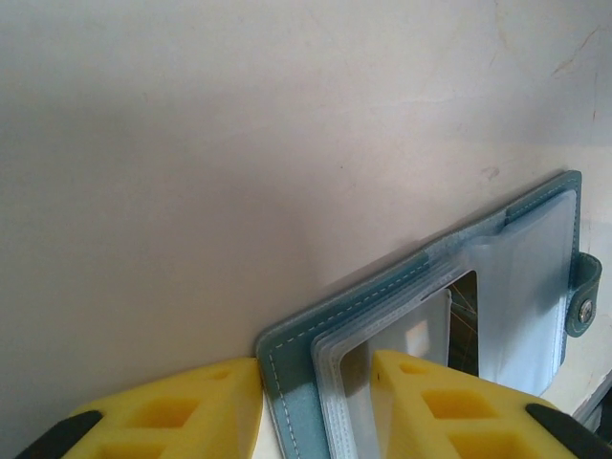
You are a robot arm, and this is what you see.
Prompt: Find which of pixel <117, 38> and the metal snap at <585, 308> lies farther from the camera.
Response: Looks like the metal snap at <585, 308>.

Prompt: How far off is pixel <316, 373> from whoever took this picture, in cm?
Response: That's 9.6cm.

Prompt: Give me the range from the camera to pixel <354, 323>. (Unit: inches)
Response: 3.9in or so.

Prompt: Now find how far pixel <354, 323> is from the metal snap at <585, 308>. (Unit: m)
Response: roughly 0.150m

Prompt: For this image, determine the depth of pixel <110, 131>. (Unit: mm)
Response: Close to 63mm.

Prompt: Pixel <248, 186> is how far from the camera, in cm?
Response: Somewhere near 7.9cm.

